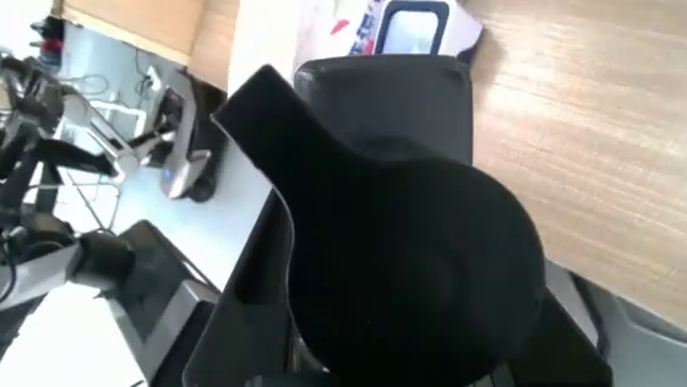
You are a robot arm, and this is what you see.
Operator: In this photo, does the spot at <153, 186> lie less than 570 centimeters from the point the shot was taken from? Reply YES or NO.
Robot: YES
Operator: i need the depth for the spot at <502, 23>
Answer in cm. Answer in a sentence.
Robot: The image puts the spot at <502, 23> at a depth of 42.3 centimeters.
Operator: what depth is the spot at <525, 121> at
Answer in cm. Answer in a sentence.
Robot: The scene depth at the spot at <525, 121> is 39.4 centimeters.
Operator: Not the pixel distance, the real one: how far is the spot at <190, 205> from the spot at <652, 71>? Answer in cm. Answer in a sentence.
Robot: The vector from the spot at <190, 205> to the spot at <652, 71> has a length of 204.8 centimeters.
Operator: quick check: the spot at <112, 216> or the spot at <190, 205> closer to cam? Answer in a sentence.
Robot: Of the spot at <112, 216> and the spot at <190, 205>, the camera is closer to the spot at <190, 205>.
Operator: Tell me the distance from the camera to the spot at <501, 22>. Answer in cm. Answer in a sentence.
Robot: The spot at <501, 22> has a depth from the camera of 42.5 centimeters.
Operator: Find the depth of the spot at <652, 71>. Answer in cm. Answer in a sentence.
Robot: From the look of it, the spot at <652, 71> is 33.6 centimeters from the camera.
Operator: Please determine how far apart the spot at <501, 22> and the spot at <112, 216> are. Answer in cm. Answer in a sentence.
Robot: The spot at <501, 22> and the spot at <112, 216> are 290.7 centimeters apart.
